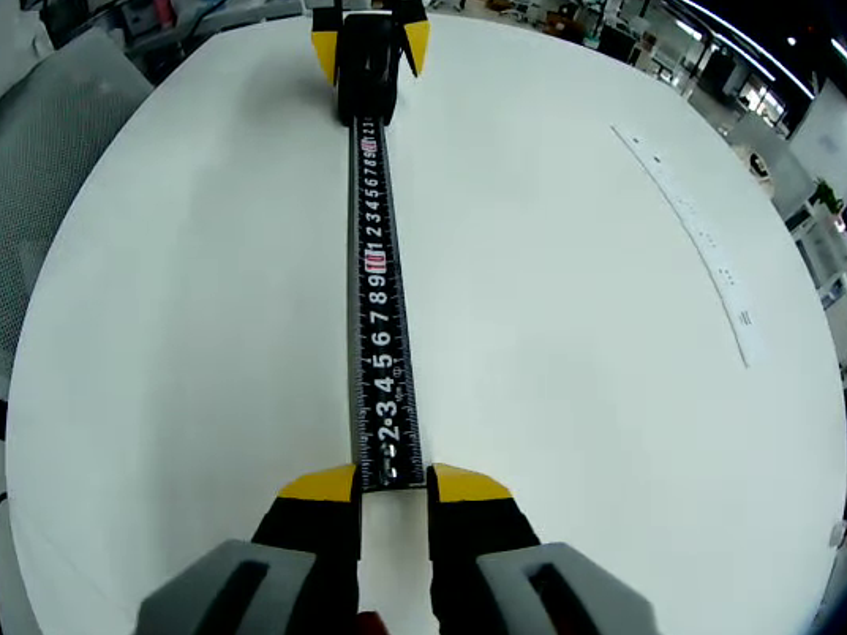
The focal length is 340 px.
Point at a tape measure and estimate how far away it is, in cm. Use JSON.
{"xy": [384, 413], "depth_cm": 12.5}
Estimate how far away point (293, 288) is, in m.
0.16
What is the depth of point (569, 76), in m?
0.36
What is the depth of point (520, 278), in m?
0.18
